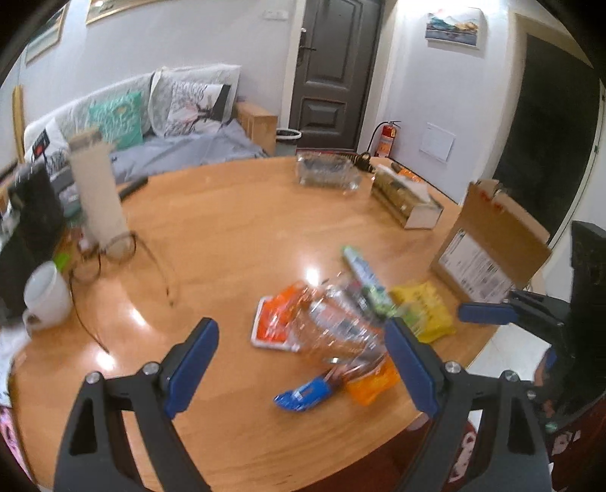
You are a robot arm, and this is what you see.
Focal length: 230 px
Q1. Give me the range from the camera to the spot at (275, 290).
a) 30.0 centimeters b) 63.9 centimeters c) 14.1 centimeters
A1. a

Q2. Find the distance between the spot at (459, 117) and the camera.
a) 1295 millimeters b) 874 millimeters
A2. a

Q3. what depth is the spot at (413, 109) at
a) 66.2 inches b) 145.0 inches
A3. a

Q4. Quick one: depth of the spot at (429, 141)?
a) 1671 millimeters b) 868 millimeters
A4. a

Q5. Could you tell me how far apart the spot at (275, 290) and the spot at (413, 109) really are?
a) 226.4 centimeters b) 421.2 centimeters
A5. a

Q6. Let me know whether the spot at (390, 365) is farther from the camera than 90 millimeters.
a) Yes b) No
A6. a

